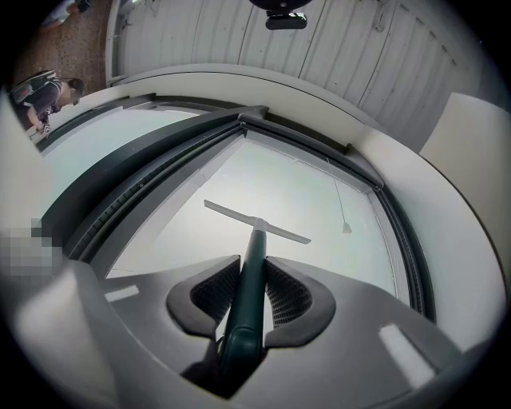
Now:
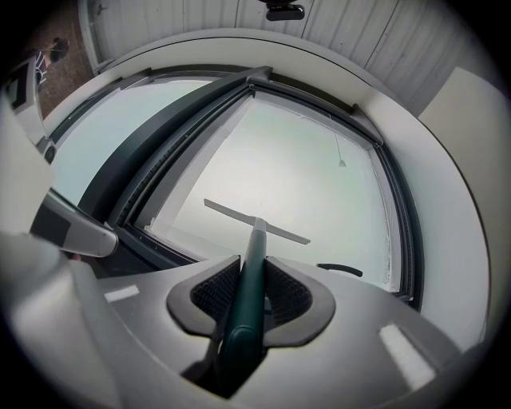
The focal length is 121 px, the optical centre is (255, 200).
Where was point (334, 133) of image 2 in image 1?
[332, 178]
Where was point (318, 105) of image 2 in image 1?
[315, 147]
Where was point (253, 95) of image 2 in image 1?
[244, 134]
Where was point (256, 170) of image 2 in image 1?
[232, 238]
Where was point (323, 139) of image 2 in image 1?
[321, 187]
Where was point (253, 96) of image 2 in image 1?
[244, 135]
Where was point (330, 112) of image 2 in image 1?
[328, 155]
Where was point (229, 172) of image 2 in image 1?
[193, 239]
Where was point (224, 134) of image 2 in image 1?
[199, 181]
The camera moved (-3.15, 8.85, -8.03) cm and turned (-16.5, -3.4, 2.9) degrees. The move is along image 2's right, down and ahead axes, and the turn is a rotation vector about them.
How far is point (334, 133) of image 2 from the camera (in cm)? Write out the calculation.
In image 1: (332, 178)
Lens distortion: too large to triangulate
Estimated depth: about 52.0 cm
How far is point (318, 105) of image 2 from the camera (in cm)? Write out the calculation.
In image 1: (315, 147)
Lens distortion: too large to triangulate
Estimated depth: about 43.6 cm
